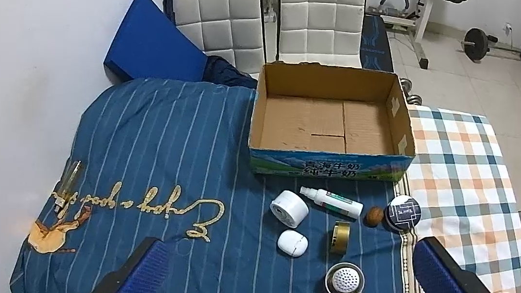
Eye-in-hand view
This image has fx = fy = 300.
Q1. Can you see whether the blue striped cloth seen at x=152, y=161 or the tape roll seen at x=341, y=237 is farther from the camera?
A1. The blue striped cloth.

Q2. Can you see whether the brown nut seen at x=375, y=217 or the metal strainer cup seen at x=344, y=282 is farther from the camera?
A2. The brown nut.

Q3. Can you see whether the open cardboard box seen at x=331, y=123 or the white spray bottle seen at x=331, y=202 is farther from the camera?
A3. The open cardboard box.

Q4. Measure how far the white jar seen at x=289, y=208 and the metal strainer cup seen at x=344, y=282 are from each other.
A4. 16.3 cm.

Q5. Could you estimate how far the black round tin seen at x=404, y=213 is from the camera?
A5. 54.5 cm.

Q6. What's the depth to the small white case seen at x=292, y=242?
A6. 51.8 cm.

Q7. distance from the white spray bottle seen at x=331, y=202 to the small white case seen at x=292, y=242?
A7. 11.0 cm.

